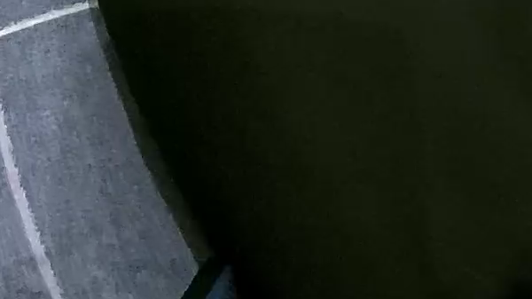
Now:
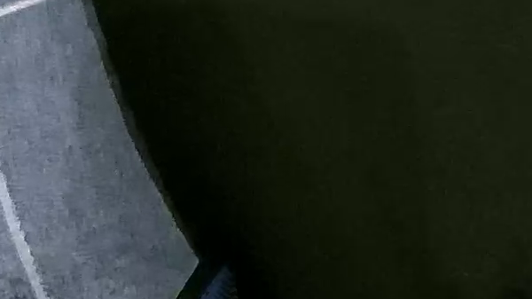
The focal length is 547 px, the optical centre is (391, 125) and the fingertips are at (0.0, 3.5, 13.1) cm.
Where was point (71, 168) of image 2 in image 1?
[90, 184]
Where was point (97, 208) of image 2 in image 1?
[116, 224]
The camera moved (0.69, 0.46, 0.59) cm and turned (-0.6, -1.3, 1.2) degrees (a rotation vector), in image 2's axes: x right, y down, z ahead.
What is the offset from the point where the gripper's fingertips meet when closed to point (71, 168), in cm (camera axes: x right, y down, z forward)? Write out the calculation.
Same point in image 1: (90, 184)
Lens distortion: too large to triangulate
Depth by eye ≈ 12.2 cm
Right of the camera ≈ -8.2 cm
Down from the camera ≈ 1.1 cm
From the fingertips = (right, down, depth) - fingertips = (-8.2, 1.1, 12.2) - (0.0, 3.5, 13.1) = (-8.2, -2.4, -0.9) cm
Between the fingers? no
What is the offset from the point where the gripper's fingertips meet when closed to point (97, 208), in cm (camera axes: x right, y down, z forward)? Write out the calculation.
Same point in image 1: (116, 224)
Lens distortion: too large to triangulate
Depth by eye ≈ 12.2 cm
Right of the camera ≈ -7.4 cm
Down from the camera ≈ 2.1 cm
From the fingertips = (right, down, depth) - fingertips = (-7.4, 2.1, 12.2) - (0.0, 3.5, 13.1) = (-7.4, -1.4, -0.9) cm
Between the fingers? no
